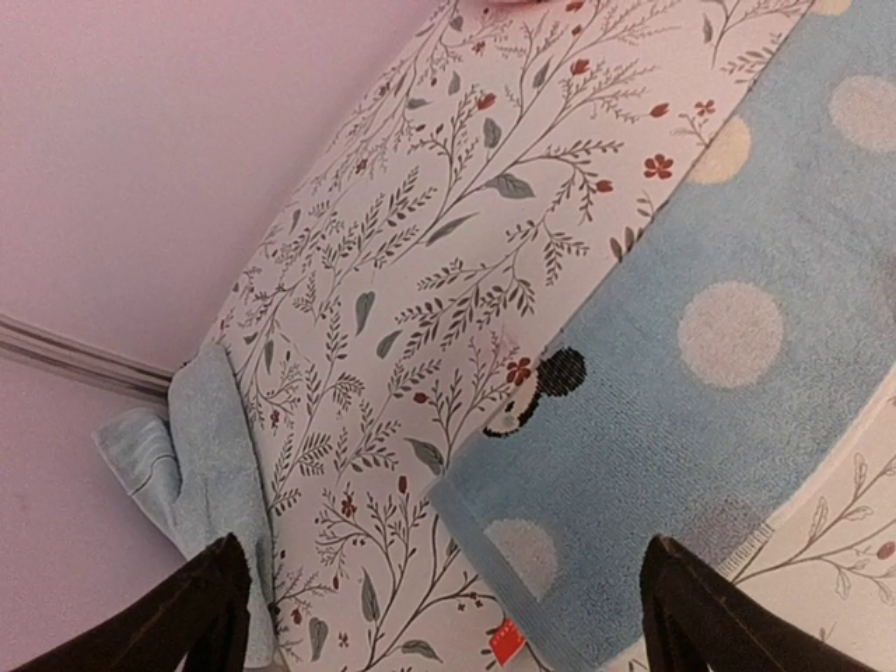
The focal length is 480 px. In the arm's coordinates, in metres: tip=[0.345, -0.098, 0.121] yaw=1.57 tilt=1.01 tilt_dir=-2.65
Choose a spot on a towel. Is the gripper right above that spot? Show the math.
Towel: at (714, 370)
Going straight down, the gripper lands at: (612, 538)
Gap right in the image: about 0.051 m
Gap up in the image: about 0.065 m
Image right, in the arm's axes = (cos(yaw), sin(yaw)) = (cos(1.57), sin(1.57)) = (0.001, 1.000)
Image up, in the arm's axes = (-sin(yaw), cos(yaw)) = (-1.000, 0.001)
Move = gap right * image right + gap up * image up = 0.051 * (0.001, 1.000) + 0.065 * (-1.000, 0.001) = (-0.065, 0.051) m
Target = tip + move = (0.345, -0.098) + (-0.065, 0.051) = (0.280, -0.047) m
Length of the move = sqrt((-0.065)^2 + 0.051^2) = 0.083 m
Lined up (within 0.02 m)? 0.083 >= 0.02, so no
